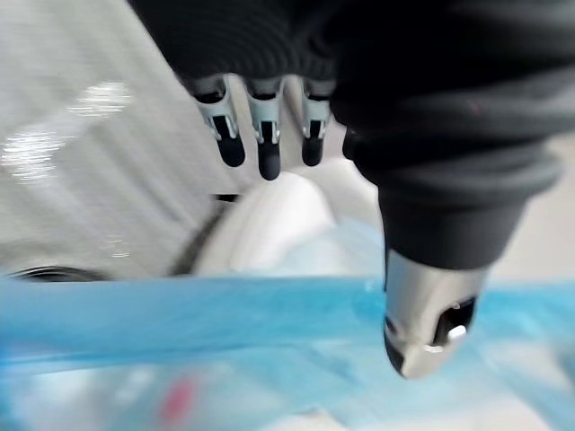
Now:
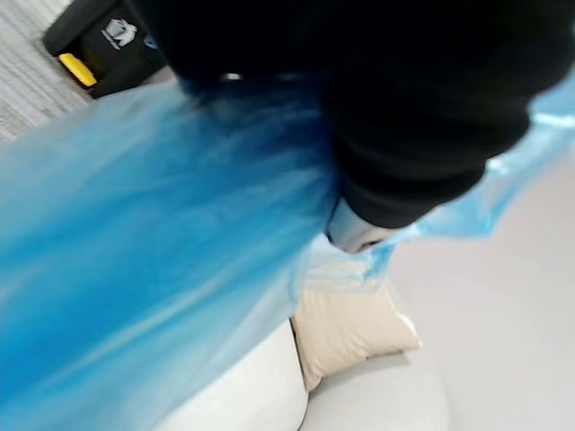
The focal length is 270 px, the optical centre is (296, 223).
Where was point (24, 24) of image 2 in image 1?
out of view
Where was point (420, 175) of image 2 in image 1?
on the gripper
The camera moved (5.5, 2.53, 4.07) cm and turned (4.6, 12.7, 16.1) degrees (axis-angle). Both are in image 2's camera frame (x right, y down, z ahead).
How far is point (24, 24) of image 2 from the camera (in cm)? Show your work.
Match in image 1: out of view, so can't triangulate
Estimated depth ≈ 88.4 cm
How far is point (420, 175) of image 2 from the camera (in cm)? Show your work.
Match in image 1: it moves with the camera, so can't triangulate
Estimated depth ≈ 6.1 cm
